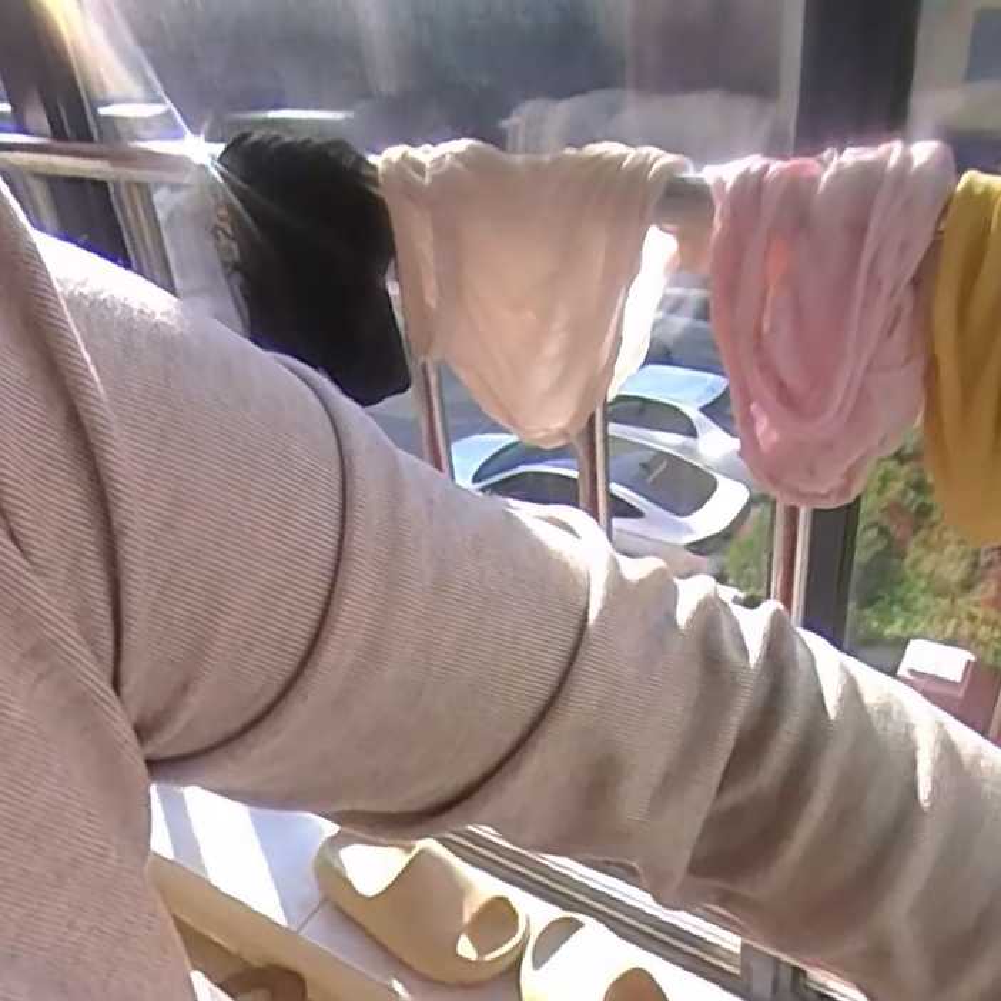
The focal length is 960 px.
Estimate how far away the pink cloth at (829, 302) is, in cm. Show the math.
Edge pixels: (832, 153), (829, 508)
True size across the view ≈ 18.9 cm
Size in the image = √((832 − 829)² + (508 − 153)²) = 355 px
Distance from the camera = focal length × true size / size in the image = 960 × 18.9 / 355 = 51.1 cm
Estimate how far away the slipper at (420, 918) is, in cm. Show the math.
Edge pixels: (326, 838), (509, 969)
True size across the view ≈ 25.1 cm
Size in the image = √((509 − 326)² + (969 − 838)²) = 225 px
Distance from the camera = focal length × true size / size in the image = 960 × 25.1 / 225 = 107.1 cm
